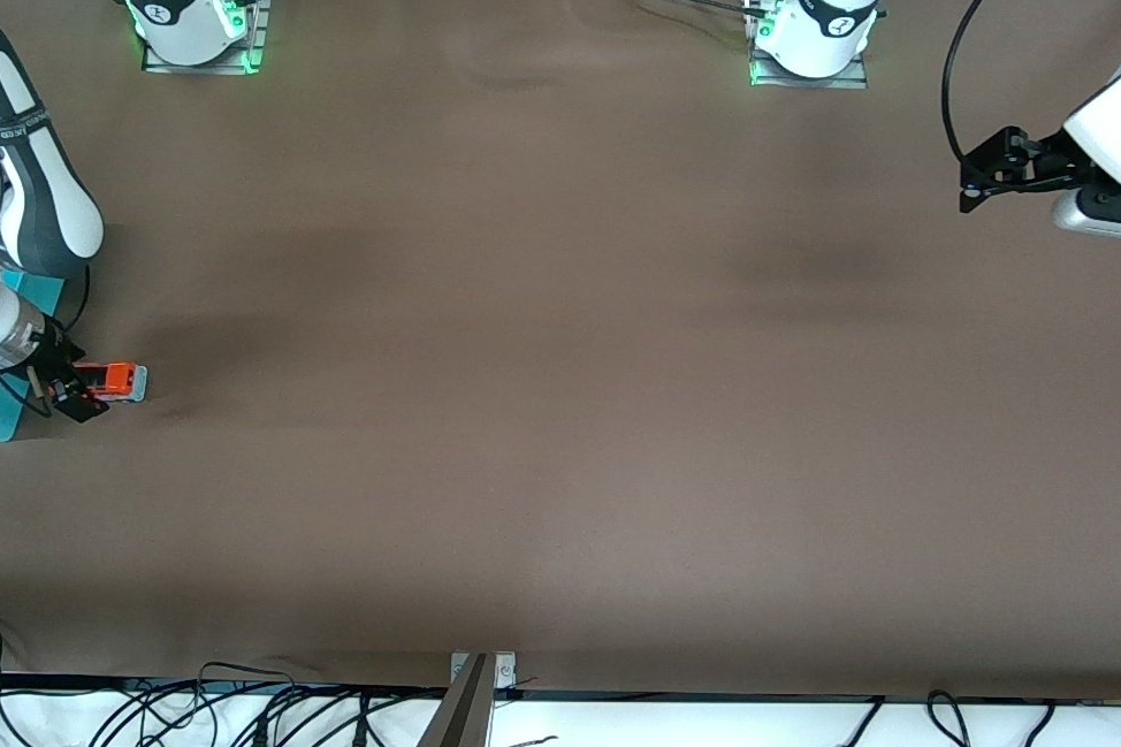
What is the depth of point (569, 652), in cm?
96.9
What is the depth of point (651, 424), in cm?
106.3
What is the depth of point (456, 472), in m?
1.041
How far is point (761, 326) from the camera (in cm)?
110.7
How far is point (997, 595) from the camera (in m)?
0.991
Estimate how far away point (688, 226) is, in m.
1.159
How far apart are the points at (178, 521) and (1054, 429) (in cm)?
122.9
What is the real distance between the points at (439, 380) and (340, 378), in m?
0.143
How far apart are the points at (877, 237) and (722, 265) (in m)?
0.247
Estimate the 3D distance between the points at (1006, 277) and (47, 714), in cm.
146.5
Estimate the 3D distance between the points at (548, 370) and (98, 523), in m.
0.652
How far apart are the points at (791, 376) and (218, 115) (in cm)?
98.6
